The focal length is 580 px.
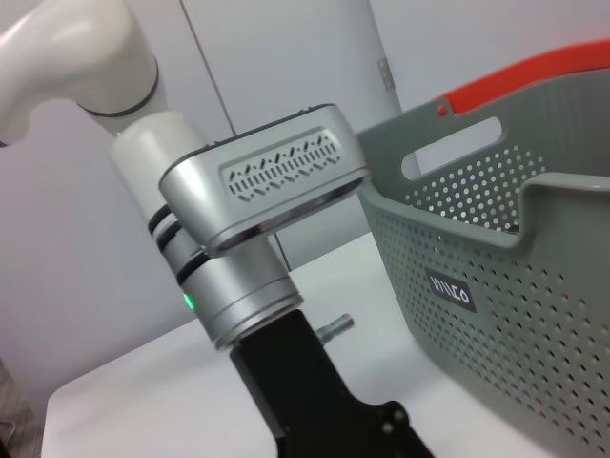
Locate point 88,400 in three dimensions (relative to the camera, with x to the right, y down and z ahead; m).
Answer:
(-0.280, 0.213, 0.732)

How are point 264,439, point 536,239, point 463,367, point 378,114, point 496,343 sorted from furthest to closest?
point 378,114 > point 264,439 > point 463,367 > point 496,343 > point 536,239

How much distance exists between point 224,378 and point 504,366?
36.0 cm

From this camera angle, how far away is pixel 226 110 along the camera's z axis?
839 millimetres

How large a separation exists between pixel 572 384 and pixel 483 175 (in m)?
0.307

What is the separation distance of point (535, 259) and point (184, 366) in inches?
20.67

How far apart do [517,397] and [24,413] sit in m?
2.307

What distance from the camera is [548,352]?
0.310 metres

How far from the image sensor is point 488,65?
66.7 centimetres

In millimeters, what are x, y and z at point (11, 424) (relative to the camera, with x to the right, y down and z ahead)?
(-1122, 726, 2184)

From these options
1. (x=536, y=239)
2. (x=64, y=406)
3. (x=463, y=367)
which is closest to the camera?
(x=536, y=239)

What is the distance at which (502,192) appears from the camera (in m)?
0.582

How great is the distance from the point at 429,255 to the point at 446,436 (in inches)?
5.42

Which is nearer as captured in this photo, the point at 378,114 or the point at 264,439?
the point at 264,439

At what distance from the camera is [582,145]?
564mm

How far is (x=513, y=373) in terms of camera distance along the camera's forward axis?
0.358 m

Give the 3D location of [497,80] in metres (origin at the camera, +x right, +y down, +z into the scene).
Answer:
(0.178, -0.144, 0.558)

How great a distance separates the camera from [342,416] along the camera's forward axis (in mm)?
313

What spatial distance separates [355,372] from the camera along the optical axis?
547mm

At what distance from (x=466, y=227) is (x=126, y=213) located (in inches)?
24.05

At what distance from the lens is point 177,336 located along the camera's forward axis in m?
0.810

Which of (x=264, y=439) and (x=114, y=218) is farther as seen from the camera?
(x=114, y=218)

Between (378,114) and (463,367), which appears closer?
(463,367)
